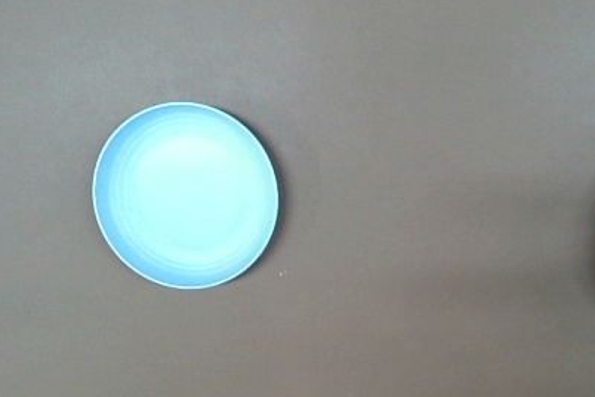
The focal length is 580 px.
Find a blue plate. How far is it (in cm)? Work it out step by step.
Position in the image: (185, 188)
Edge pixels: (93, 195), (277, 195)
Apparent size = 277 - 93 = 184 px
Real size: about 19.7 cm
Depth = focal length * real size / apparent size = 580 * 19.7 / 184 = 62.1 cm
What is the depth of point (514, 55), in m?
0.597
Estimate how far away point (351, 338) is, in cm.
65.9
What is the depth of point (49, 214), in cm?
64.3
